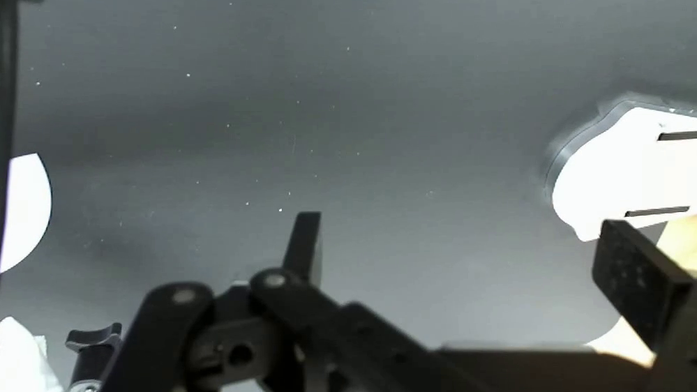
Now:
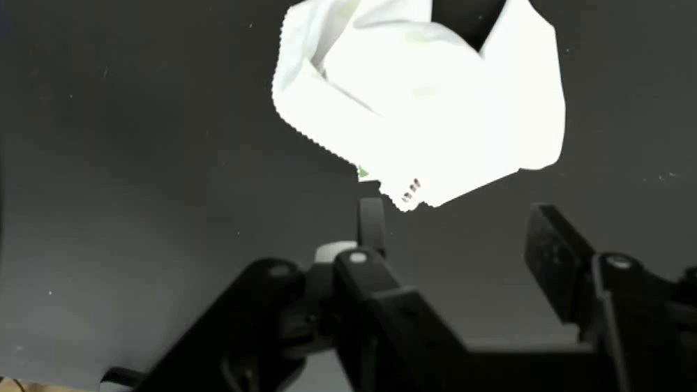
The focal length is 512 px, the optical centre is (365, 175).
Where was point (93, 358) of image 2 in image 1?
hidden
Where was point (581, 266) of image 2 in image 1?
on the gripper
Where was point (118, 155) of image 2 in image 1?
[135, 261]
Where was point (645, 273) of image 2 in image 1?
on the gripper
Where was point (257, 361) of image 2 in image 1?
on the gripper
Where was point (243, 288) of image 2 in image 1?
on the gripper
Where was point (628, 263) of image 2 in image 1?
on the gripper
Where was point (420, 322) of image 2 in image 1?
on the gripper
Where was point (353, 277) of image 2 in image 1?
on the gripper
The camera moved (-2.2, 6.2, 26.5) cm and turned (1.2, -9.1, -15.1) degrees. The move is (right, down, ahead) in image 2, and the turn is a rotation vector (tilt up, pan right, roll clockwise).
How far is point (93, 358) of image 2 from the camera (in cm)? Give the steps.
In image 1: hidden, so can't triangulate
Estimated depth ≈ 44.5 cm
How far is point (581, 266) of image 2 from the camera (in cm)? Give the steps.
In image 1: it moves with the camera, so can't triangulate
Estimated depth ≈ 13.1 cm
